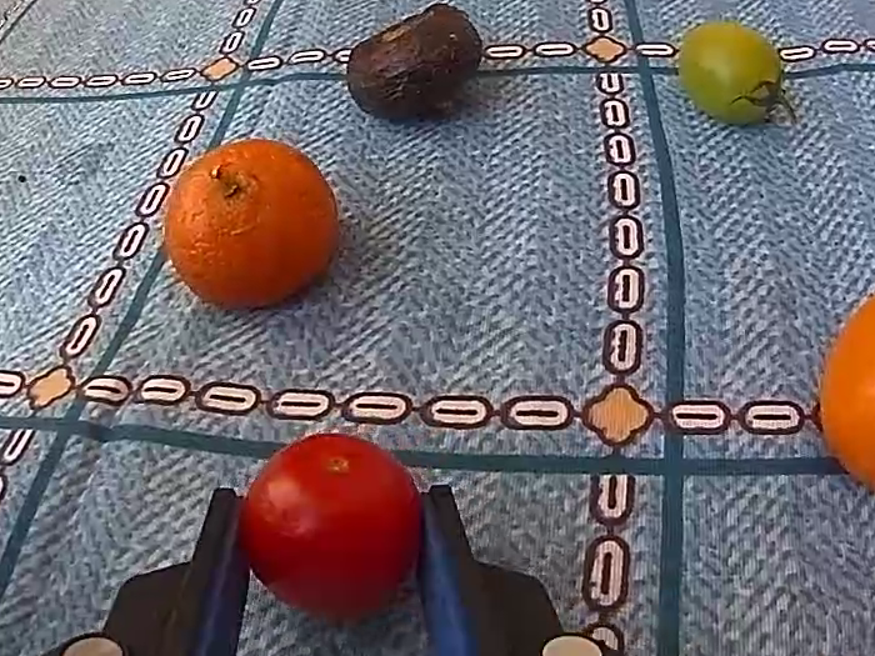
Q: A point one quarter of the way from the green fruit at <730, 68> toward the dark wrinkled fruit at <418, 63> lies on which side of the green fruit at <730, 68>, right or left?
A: left
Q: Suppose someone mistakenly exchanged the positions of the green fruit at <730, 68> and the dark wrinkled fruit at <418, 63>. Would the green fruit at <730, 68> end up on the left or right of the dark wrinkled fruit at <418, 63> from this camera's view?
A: left
